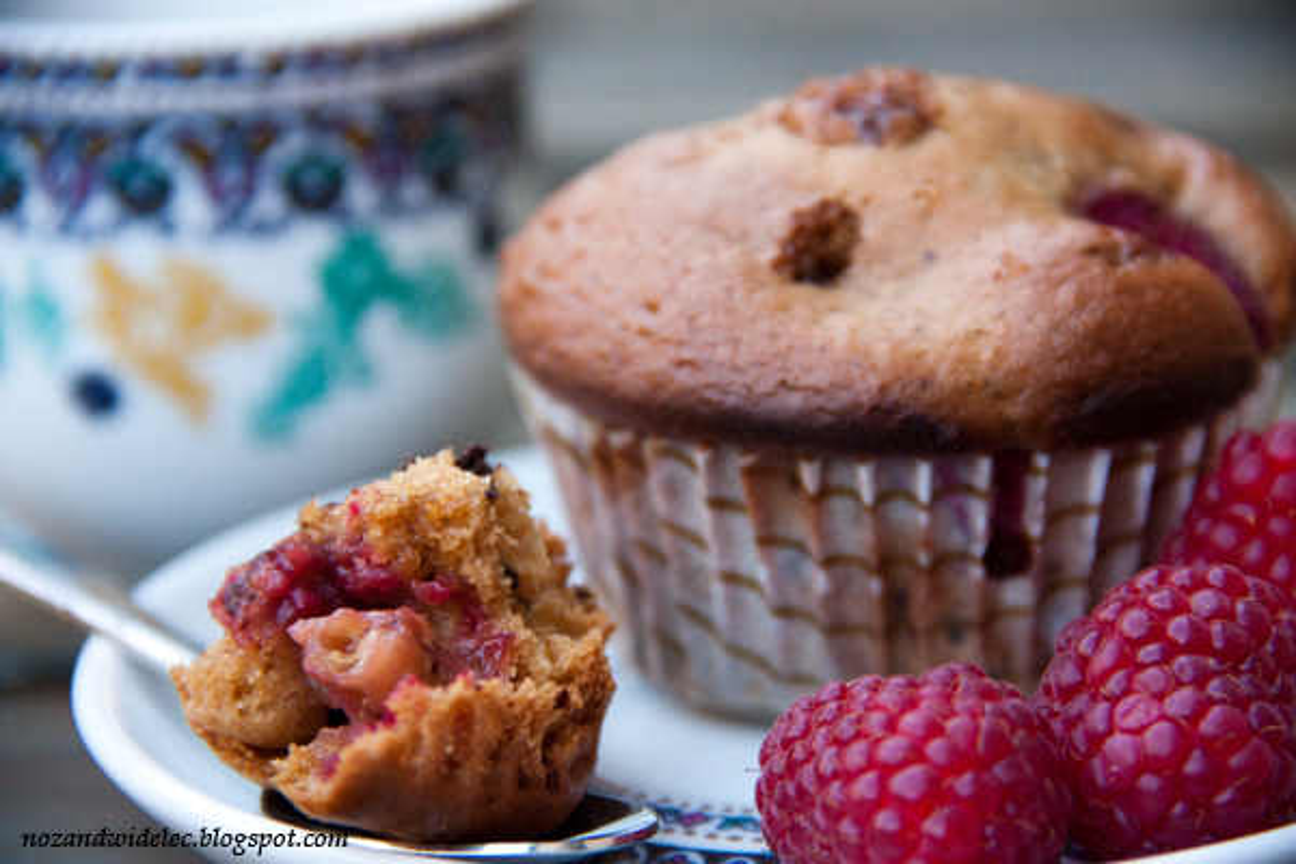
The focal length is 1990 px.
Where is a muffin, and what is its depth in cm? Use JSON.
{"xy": [411, 662], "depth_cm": 15.9}
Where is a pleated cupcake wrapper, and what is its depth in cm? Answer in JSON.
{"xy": [852, 551], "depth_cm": 18.8}
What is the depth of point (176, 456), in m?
0.229
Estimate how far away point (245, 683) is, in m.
0.166
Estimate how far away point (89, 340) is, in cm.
22.3
